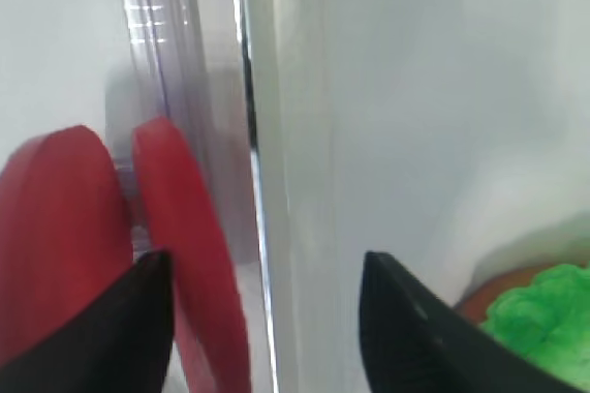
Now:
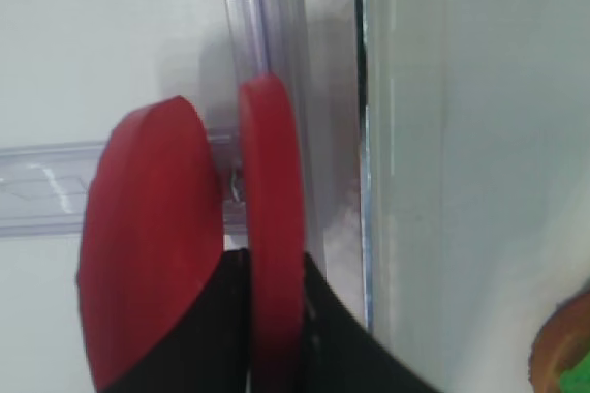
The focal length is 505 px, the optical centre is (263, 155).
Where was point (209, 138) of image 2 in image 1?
[116, 166]
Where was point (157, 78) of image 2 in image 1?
[65, 110]
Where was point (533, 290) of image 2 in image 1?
hidden
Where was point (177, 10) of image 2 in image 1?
[83, 48]
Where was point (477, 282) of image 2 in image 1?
hidden
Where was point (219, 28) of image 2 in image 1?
[126, 66]
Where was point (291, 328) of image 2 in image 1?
on the gripper
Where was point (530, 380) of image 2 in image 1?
hidden
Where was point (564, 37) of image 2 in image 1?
[424, 77]
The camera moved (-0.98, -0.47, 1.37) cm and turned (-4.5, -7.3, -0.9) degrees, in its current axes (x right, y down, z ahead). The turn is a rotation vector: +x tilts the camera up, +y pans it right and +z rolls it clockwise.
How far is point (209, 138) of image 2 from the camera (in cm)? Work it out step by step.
Same point in image 1: (116, 166)
Lens distortion: small
Without the rotation = (116, 166) rotated by (4.5, 7.3, 0.9) degrees = (184, 125)
Shift in x = 184 - 209 = -25 px
Pixels from centre = 184 - 263 = -79 px
Depth = (focal length * move right - pixels from centre * move ahead) / shift = (505 * (-0.98) - (-79) * 1.37) / (-25) = (-494.9 - (-108.23)) / (-25) = -386.67 / (-25) = 15.5 cm
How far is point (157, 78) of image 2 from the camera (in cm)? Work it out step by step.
Same point in image 1: (65, 110)
Lens distortion: small
Without the rotation = (65, 110) rotated by (4.5, 7.3, 0.9) degrees = (136, 70)
Shift in x = 136 - 157 = -21 px
Pixels from centre = 136 - 263 = -127 px
Depth = (focal length * move right - pixels from centre * move ahead) / shift = (505 * (-0.98) - (-127) * 1.37) / (-21) = (-494.9 - (-173.99)) / (-21) = -320.91 / (-21) = 15.3 cm
